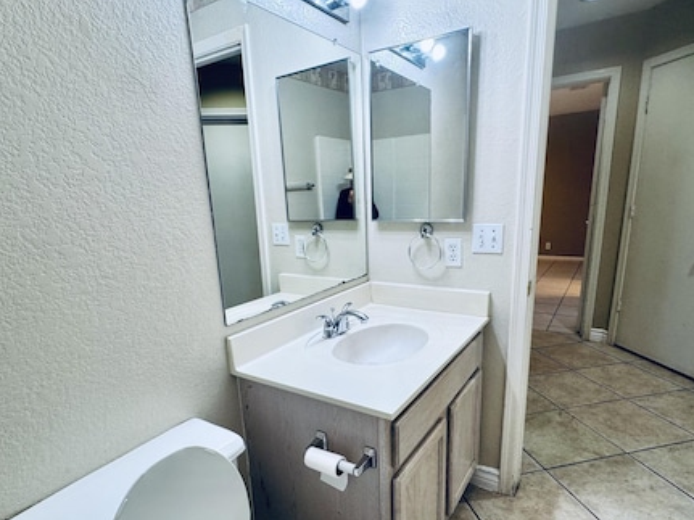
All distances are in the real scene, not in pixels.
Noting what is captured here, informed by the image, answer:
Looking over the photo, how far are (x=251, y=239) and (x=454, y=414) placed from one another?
0.91m

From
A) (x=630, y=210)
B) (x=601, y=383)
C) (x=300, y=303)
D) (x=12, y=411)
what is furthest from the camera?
(x=630, y=210)

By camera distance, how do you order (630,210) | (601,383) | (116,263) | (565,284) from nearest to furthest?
(116,263)
(601,383)
(630,210)
(565,284)

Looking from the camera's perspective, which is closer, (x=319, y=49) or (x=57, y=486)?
(x=57, y=486)

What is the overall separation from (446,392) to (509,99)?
104 centimetres

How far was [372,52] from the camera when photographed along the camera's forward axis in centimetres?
178

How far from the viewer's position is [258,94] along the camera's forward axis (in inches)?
55.4

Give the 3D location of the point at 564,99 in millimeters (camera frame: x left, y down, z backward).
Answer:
(-2831, -2041, -5644)

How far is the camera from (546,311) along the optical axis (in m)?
4.44

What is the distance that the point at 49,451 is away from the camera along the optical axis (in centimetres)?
82

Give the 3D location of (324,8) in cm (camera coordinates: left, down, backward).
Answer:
(8, -89, -160)

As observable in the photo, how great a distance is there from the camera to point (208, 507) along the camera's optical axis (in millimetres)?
859

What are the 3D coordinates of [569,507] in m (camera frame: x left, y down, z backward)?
(-0.93, 1.04, -1.61)

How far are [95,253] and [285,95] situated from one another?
0.92 m

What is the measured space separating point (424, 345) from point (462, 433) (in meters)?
0.38

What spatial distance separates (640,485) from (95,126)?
2390mm

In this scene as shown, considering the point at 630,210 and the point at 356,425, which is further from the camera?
the point at 630,210

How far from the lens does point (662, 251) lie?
2938mm

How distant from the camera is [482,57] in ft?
5.08

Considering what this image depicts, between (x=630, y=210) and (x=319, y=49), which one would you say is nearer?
(x=319, y=49)

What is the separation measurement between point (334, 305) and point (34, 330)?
3.34ft

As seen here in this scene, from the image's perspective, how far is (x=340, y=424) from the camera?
103cm

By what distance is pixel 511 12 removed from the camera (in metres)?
1.48
